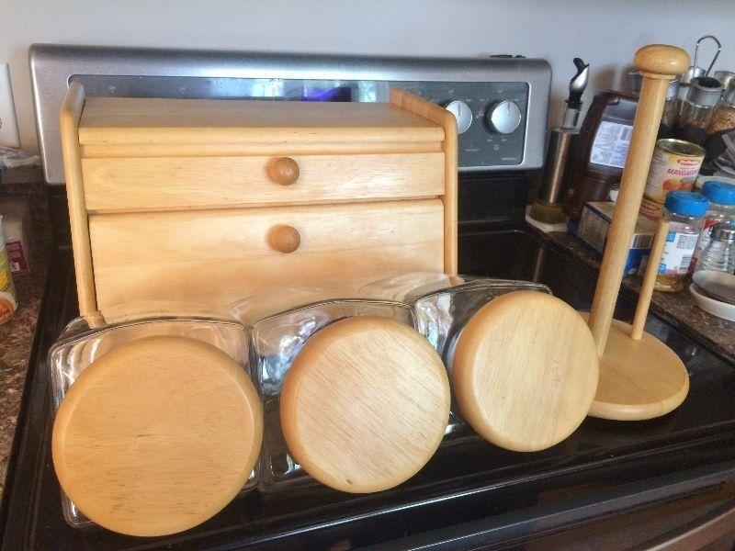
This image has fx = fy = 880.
true width of the glass jar at <126, 333>: 159 mm
true width of the glass canister at <503, 356>: 149 mm
the wooden bread box at <254, 196> major axis length: 373 mm
the glass canister at <503, 356> vs the bottle at <599, 151> closest: the glass canister
